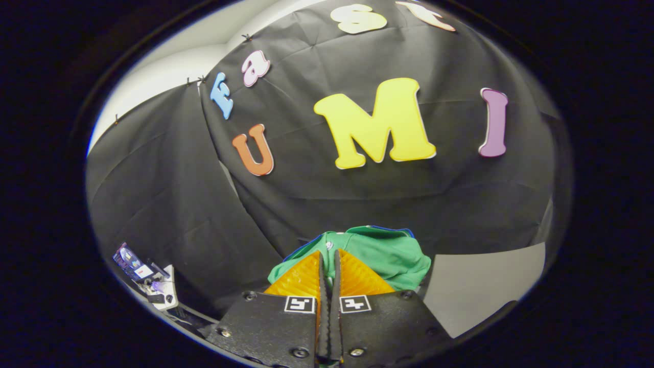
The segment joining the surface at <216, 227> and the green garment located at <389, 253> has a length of 115.1 cm.
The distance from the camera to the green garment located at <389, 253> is 11.5 cm.
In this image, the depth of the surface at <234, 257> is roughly 95.2 cm.
